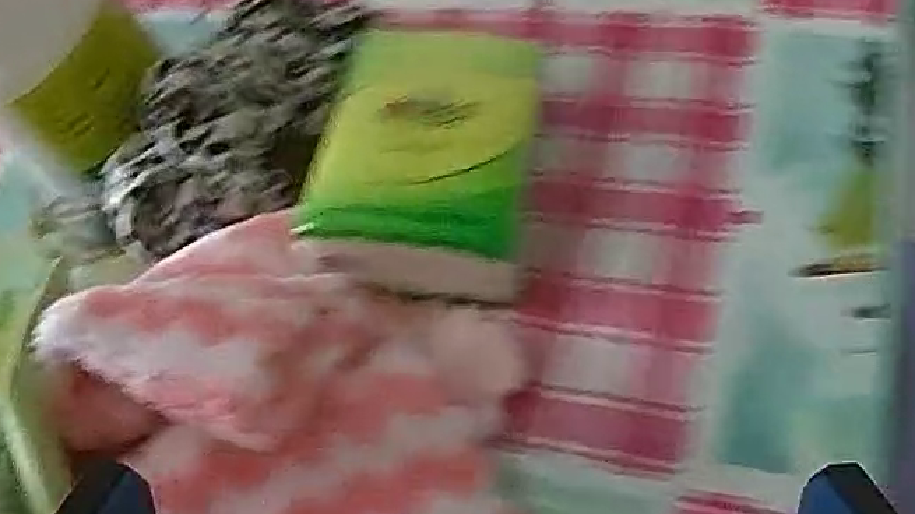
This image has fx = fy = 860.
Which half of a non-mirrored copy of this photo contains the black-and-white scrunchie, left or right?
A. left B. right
A.
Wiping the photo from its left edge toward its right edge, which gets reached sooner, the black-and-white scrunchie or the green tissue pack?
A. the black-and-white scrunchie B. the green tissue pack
A.
